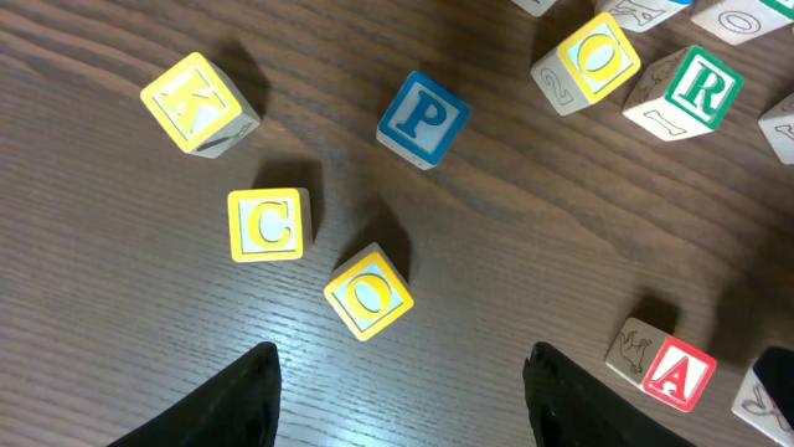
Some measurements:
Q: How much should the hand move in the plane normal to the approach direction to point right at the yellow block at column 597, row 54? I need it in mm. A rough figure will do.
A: right by 86 millimeters, up by 62 millimeters
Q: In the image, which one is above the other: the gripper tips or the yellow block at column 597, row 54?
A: the yellow block at column 597, row 54
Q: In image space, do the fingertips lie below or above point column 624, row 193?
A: below
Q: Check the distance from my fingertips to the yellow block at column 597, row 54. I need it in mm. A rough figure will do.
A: around 158 millimeters
